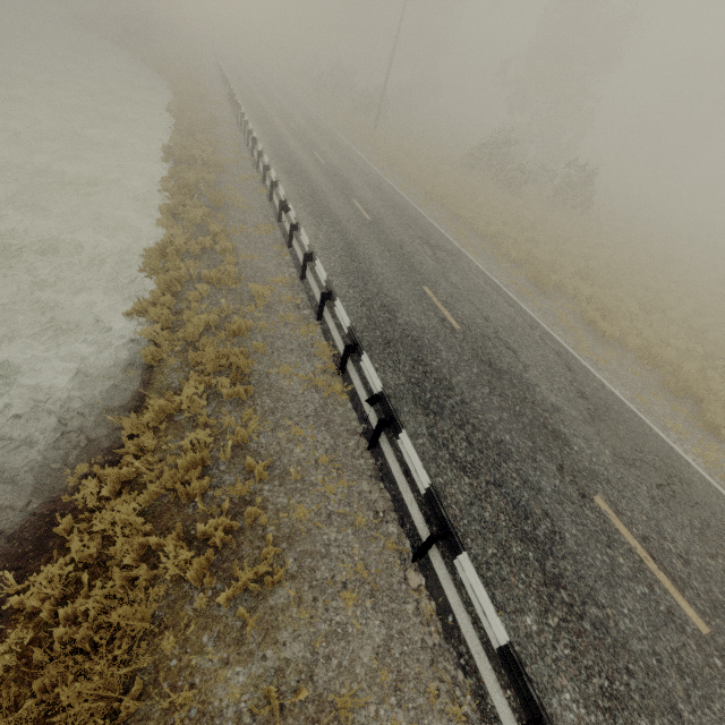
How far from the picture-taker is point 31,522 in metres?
4.99

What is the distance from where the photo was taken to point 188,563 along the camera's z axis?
4719mm

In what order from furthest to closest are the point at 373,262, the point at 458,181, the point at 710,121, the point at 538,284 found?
1. the point at 710,121
2. the point at 458,181
3. the point at 538,284
4. the point at 373,262

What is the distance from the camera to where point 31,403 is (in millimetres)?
6434

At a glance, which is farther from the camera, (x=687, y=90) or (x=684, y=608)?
(x=687, y=90)

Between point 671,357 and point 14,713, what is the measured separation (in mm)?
16626

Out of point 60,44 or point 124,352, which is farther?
point 60,44

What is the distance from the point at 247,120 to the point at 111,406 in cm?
2058

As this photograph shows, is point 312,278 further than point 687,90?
No

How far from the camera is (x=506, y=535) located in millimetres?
5938

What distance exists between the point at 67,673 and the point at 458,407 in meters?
6.96

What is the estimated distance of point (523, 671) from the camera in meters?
3.95

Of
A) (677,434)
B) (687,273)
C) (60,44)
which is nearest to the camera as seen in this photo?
(677,434)

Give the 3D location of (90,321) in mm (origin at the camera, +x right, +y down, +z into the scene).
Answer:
(-6259, -950, 8328)

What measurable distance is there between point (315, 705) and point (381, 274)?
10218 millimetres

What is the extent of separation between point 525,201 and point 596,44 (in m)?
22.2

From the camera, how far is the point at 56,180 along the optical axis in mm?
13328

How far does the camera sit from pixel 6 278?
8898 millimetres

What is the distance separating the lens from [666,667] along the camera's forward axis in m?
4.96

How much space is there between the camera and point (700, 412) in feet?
33.2
